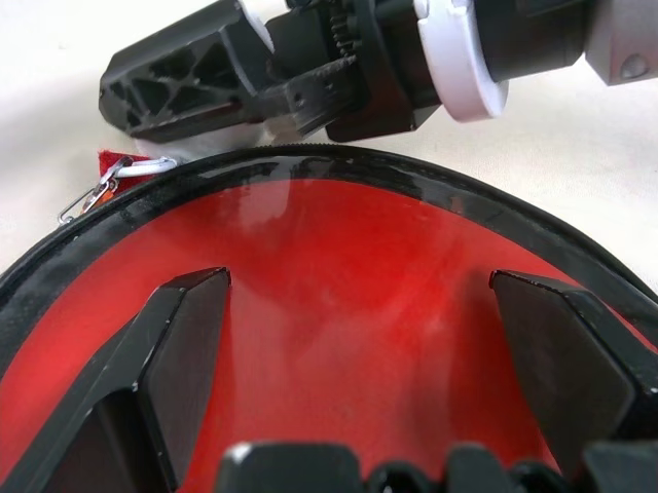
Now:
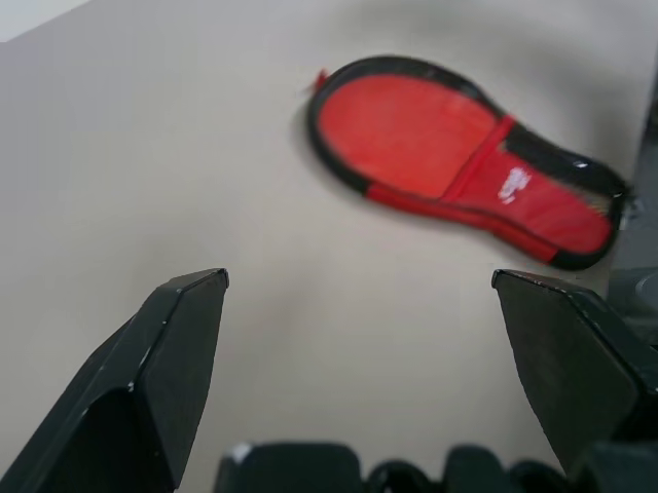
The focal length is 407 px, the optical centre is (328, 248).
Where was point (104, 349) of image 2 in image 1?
on the gripper
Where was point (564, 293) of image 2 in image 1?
on the gripper
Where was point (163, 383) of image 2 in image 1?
on the gripper
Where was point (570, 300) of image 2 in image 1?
on the gripper
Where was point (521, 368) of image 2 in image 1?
on the gripper
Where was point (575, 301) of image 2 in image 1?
on the gripper
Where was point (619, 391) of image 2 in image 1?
on the gripper
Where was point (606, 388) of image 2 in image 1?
on the gripper
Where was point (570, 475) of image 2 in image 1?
on the gripper
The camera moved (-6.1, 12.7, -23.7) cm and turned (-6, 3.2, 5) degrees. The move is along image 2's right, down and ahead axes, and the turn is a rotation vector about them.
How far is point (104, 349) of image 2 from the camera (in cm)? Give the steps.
Same point in image 1: it moves with the camera, so can't triangulate
Depth ≈ 6.2 cm
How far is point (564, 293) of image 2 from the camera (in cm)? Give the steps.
Same point in image 1: it moves with the camera, so can't triangulate
Depth ≈ 7.5 cm
